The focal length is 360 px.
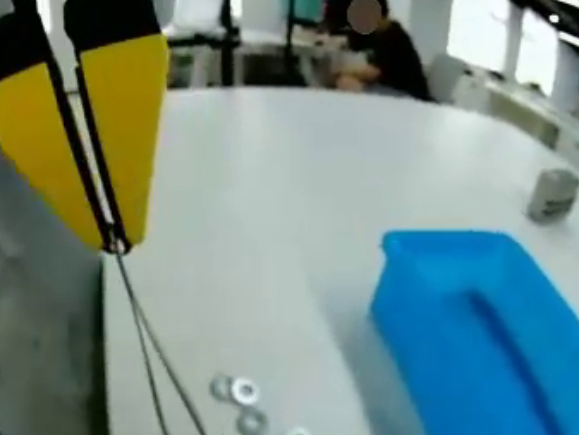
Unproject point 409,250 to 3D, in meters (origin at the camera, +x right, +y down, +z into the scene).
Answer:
(0.074, 0.018, 0.214)

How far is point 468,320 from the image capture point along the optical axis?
23.1cm

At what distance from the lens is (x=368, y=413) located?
165 millimetres

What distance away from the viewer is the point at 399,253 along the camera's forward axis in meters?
0.191

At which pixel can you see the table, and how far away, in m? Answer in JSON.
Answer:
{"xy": [332, 224], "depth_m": 0.312}

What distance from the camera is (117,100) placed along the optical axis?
0.229ft

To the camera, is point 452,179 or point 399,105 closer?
point 452,179

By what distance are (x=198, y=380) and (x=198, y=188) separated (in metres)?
0.207

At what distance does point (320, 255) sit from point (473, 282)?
0.402 feet

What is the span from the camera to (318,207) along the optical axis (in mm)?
333

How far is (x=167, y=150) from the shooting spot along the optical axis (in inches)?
16.00

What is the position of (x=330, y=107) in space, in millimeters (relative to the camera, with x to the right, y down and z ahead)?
(84, -207, 667)

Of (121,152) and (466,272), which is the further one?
(466,272)

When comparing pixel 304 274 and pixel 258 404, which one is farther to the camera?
pixel 304 274

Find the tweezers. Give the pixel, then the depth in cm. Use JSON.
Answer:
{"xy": [146, 361], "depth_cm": 16.5}

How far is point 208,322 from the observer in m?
0.200

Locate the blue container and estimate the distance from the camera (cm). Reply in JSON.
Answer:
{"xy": [495, 373], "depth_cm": 19.3}

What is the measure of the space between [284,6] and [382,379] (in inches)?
77.98

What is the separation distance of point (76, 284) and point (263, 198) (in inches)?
7.18

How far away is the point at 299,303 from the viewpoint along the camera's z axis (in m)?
0.226
